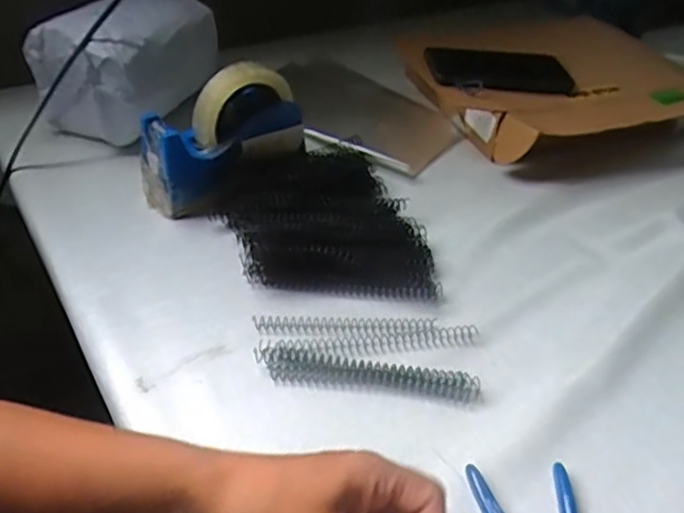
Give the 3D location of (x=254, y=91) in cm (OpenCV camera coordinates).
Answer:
(-8.4, -15.9, 61.0)

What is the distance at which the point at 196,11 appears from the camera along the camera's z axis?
0.706 meters

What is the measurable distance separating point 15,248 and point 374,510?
2.880 ft

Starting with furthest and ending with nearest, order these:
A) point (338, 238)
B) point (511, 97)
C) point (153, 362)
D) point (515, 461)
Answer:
point (511, 97) > point (338, 238) > point (153, 362) > point (515, 461)

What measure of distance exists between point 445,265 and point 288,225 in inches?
6.06

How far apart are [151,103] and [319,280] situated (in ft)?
0.873

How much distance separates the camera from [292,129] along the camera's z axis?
2.118 ft

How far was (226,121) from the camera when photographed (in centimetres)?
60.8

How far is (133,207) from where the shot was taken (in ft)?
2.033

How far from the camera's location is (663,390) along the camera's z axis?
501 mm

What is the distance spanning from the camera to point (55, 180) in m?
0.654

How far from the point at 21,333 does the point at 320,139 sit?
29.17 inches

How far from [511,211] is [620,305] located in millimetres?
150

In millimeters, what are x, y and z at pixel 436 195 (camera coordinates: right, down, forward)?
(102, -65, 671)

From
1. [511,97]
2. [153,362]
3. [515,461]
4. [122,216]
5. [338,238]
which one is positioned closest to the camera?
[515,461]

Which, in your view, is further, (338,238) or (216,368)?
(338,238)

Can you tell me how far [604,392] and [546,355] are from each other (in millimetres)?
54

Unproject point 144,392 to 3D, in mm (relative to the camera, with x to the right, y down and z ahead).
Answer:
(-145, 100, 466)

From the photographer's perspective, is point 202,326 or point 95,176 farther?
point 95,176

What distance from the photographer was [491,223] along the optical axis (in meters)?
0.646

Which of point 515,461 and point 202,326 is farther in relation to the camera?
point 202,326

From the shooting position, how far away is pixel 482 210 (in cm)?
66.0

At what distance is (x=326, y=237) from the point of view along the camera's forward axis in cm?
54.9
